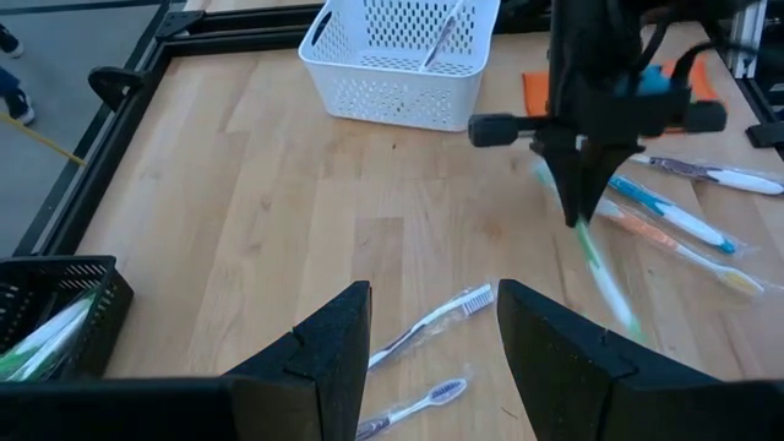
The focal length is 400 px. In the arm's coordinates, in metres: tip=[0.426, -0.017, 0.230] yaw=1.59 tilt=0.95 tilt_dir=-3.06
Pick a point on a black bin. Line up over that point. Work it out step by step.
Black bin: at (42, 281)
Spot straight below the gripper: (434, 420)
Error right in the image ≈ -0.359 m
Error up in the image ≈ 0.116 m
Image right, in the arm's axes = (cos(yaw), sin(yaw)) = (cos(1.59), sin(1.59)) = (-0.019, 1.000)
Image up, in the arm's axes = (-sin(yaw), cos(yaw)) = (-1.000, -0.019)
Move = error right * image right + error up * image up = -0.359 * (-0.019, 1.000) + 0.116 * (-1.000, -0.019) = (-0.109, -0.361) m
Target = tip + move = (0.426, -0.017) + (-0.109, -0.361) = (0.317, -0.378) m
Distance to move = sqrt((-0.109)^2 + (-0.361)^2) = 0.377 m
Lined up before the move (within 0.02 m)? 0.377 >= 0.02, so no
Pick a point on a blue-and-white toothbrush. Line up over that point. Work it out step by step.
Blue-and-white toothbrush: at (625, 185)
Spot straight below the gripper: (434, 420)
Error right in the image ≈ 0.193 m
Error up in the image ≈ 0.197 m
Image right, in the arm's axes = (cos(yaw), sin(yaw)) = (cos(1.59), sin(1.59)) = (-0.019, 1.000)
Image up, in the arm's axes = (-sin(yaw), cos(yaw)) = (-1.000, -0.019)
Move = error right * image right + error up * image up = 0.193 * (-0.019, 1.000) + 0.197 * (-1.000, -0.019) = (-0.201, 0.189) m
Target = tip + move = (0.426, -0.017) + (-0.201, 0.189) = (0.225, 0.172) m
Distance to move = sqrt((-0.201)^2 + 0.189^2) = 0.276 m
Lined up before the move (within 0.02 m)? 0.276 >= 0.02, so no
